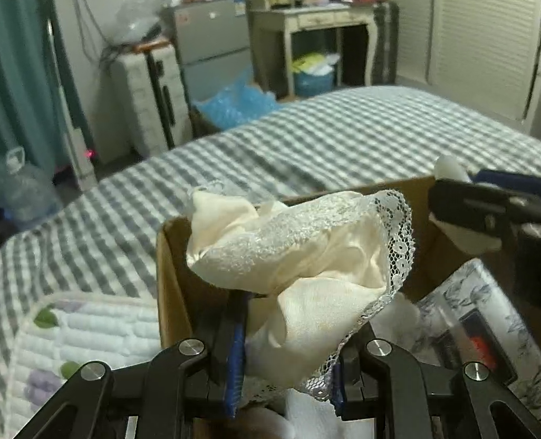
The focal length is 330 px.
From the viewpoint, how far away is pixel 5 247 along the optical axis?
29.2 cm

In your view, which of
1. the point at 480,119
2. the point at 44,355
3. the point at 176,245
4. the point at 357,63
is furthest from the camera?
the point at 357,63

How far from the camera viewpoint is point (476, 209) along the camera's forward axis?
0.312 feet

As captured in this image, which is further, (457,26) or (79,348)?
(457,26)

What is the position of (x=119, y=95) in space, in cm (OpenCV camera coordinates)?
(-77.6, -62.0, 144.7)

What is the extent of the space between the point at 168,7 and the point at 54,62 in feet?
2.31

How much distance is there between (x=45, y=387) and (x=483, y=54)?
7.957 ft

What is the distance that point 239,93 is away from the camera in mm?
1330

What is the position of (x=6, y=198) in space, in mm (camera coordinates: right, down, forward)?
(-1207, -76, 1123)

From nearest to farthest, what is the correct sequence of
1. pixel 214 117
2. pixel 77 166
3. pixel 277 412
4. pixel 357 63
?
pixel 277 412 < pixel 214 117 < pixel 77 166 < pixel 357 63

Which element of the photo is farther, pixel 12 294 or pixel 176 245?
pixel 12 294

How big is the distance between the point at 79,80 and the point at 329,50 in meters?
1.67

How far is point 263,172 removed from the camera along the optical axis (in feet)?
1.21

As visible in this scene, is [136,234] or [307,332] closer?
[307,332]

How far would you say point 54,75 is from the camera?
1.36m

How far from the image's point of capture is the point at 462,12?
5.093 feet

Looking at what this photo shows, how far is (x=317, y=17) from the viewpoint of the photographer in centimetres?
158.0

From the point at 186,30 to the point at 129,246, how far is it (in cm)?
138.7

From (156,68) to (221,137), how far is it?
3.701 feet

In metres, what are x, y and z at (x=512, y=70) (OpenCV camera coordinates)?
(1.525, -0.923, 1.471)

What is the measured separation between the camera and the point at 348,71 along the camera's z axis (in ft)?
7.18

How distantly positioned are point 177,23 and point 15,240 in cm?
131.8

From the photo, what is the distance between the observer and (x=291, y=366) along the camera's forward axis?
8.2 cm
